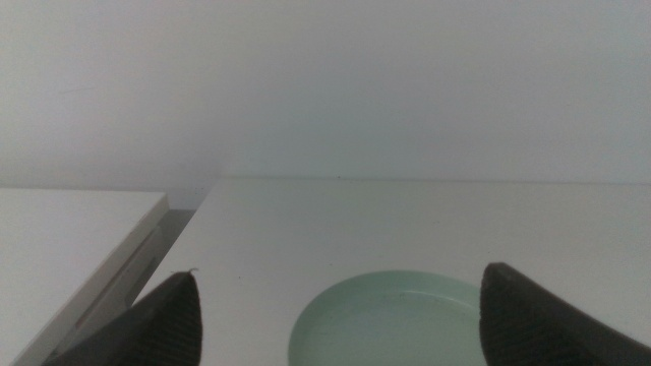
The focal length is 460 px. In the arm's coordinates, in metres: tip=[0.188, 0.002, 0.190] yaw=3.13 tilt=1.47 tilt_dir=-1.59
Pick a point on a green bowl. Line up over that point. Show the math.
Green bowl: at (392, 320)
Going straight down, the gripper lands: below the picture
Gap right in the picture ≈ 0.058 m
Gap up in the picture ≈ 0.199 m
Picture right, in the arm's axes = (cos(yaw), sin(yaw)) = (cos(3.13), sin(3.13)) = (-1.000, 0.012)
Picture up, in the arm's axes = (-sin(yaw), cos(yaw)) = (-0.012, -1.000)
Move = gap right · picture right + gap up · picture up = 0.058 · (-1.000, 0.012) + 0.199 · (-0.012, -1.000) = (-0.060, -0.198) m
New position = tip + move = (0.188, 0.002) + (-0.060, -0.198) = (0.128, -0.196) m
Distance to move = √((-0.060)² + (-0.198)²) = 0.207 m
Lined up before moving (within 0.02 m)? 0.207 ≥ 0.02, so no
